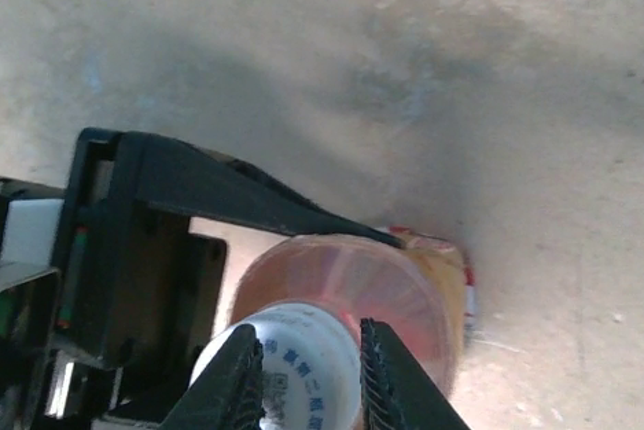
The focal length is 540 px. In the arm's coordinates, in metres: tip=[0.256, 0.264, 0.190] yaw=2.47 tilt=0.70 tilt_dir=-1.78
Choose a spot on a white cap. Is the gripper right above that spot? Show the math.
White cap: pixel (309, 349)
Spot straight below the gripper: (316, 350)
Error right in the picture: about -0.001 m
Error up in the picture: about 0.000 m
Picture right, in the arm's axes = (cos(yaw), sin(yaw)) = (cos(2.47), sin(2.47)) = (-0.783, 0.622)
Picture up, in the arm's axes = (-sin(yaw), cos(yaw)) = (-0.622, -0.783)
Move = error right * picture right + error up * picture up = -0.001 * (-0.783, 0.622) + 0.000 * (-0.622, -0.783) = (0.001, -0.001) m
Target = tip + move = (0.256, 0.264) + (0.001, -0.001) = (0.257, 0.263) m
Distance to move = sqrt(0.001^2 + (-0.001)^2) = 0.001 m
Lined up (within 0.02 m)? 0.001 < 0.02, so yes
